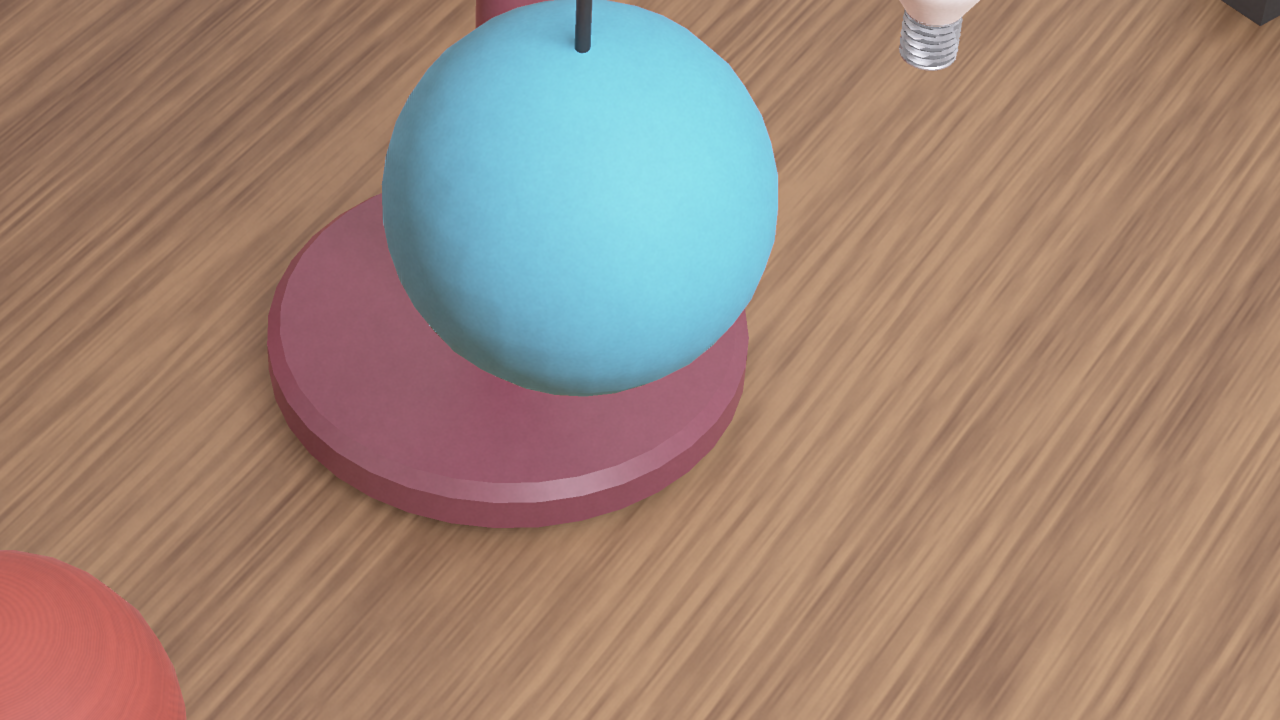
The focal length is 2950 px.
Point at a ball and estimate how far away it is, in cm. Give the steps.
Pixel: (580, 198)
Opposite edges: (382, 198), (777, 198)
Size in the image = 777 − 382 = 395 px
True size ≈ 6.5 cm
Depth = focal length × true size / size in the image = 2950 × 6.5 / 395 = 48.5 cm
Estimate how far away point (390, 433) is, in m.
0.64
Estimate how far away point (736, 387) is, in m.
0.66
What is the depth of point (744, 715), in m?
0.61
